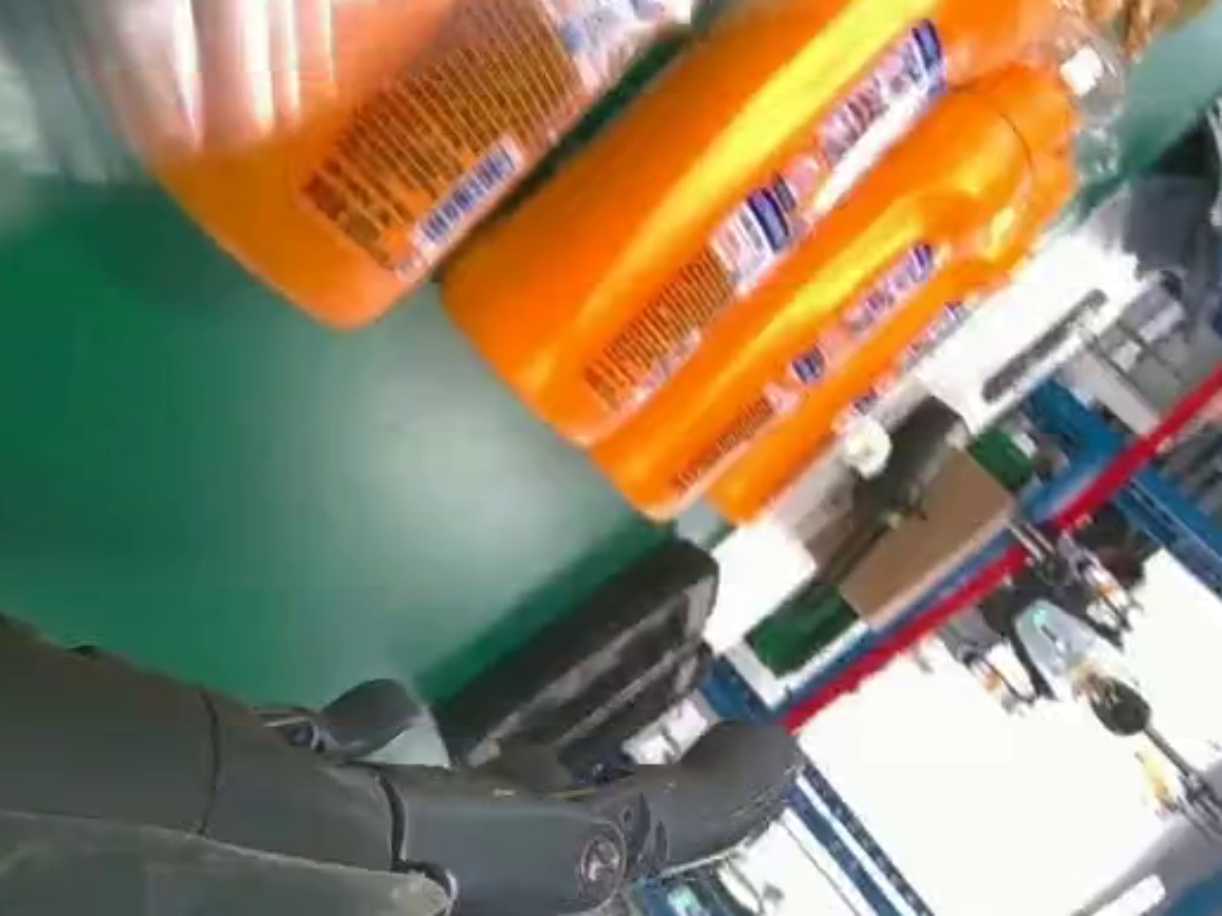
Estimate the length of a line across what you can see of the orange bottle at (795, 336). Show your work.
Physical size ~ 25.7 cm
Edge pixels: (629, 499), (1060, 78)
Size in pixels = sqrt((1060 - 629)**2 + (499 - 78)**2) = 602 px
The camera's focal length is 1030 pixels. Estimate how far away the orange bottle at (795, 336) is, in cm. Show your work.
Depth = focal length * physical size / size in pixels = 1030 * 25.7 / 602 = 44.0 cm
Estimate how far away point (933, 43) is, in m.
0.315
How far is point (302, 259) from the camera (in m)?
0.216
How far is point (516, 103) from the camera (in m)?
0.214
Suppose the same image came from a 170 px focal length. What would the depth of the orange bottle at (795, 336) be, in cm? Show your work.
Depth = focal length * physical size / size in pixels = 170 * 25.7 / 602 = 7.3 cm
